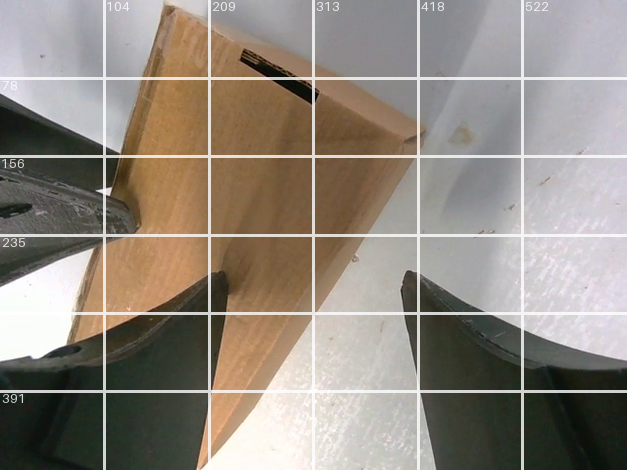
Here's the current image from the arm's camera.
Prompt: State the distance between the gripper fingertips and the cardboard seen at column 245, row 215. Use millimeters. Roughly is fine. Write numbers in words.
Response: thirty-three millimetres

